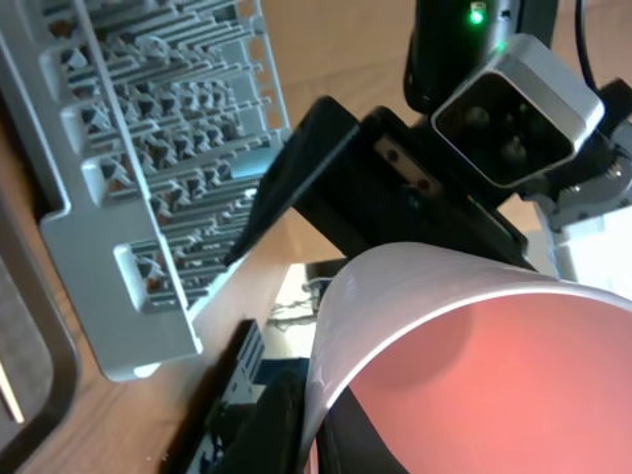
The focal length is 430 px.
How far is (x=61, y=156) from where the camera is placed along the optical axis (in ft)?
1.04

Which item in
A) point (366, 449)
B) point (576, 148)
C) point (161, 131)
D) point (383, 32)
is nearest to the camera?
point (366, 449)

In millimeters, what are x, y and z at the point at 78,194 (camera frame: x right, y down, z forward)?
(-185, -33, 325)

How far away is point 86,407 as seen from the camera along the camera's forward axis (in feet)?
1.18

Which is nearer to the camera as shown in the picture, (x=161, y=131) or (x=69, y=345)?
(x=69, y=345)

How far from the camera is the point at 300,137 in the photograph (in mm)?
171

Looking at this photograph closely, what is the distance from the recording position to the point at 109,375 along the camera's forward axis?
385mm

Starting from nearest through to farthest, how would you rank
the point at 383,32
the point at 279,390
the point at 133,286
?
1. the point at 279,390
2. the point at 133,286
3. the point at 383,32

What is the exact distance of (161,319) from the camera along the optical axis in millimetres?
355

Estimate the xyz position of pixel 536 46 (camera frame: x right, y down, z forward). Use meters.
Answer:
(0.071, -0.061, 0.139)

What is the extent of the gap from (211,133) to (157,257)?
1.132ft

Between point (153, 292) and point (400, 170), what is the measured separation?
0.25 m

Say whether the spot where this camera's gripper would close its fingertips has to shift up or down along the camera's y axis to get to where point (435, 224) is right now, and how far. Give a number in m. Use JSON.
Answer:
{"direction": "up", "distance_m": 0.040}

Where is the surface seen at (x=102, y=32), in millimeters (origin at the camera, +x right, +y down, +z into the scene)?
(-228, -218, 445)

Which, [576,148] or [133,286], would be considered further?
[133,286]

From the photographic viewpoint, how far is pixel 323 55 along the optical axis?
2.751 ft

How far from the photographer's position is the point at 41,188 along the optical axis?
34.2 centimetres

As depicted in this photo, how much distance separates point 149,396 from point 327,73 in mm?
670

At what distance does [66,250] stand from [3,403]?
119 mm

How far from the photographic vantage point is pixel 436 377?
0.454 ft

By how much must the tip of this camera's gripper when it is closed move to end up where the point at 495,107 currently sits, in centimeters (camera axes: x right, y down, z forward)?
(6.7, -8.0, 5.7)

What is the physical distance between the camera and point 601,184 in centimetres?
23.3

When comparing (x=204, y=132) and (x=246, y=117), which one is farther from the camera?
(x=246, y=117)

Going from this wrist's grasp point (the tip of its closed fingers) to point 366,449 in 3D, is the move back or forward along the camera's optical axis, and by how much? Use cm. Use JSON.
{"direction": "back", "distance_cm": 3.4}

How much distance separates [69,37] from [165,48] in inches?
9.17

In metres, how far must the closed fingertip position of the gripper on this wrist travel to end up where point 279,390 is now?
0.01

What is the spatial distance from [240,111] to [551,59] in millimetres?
629
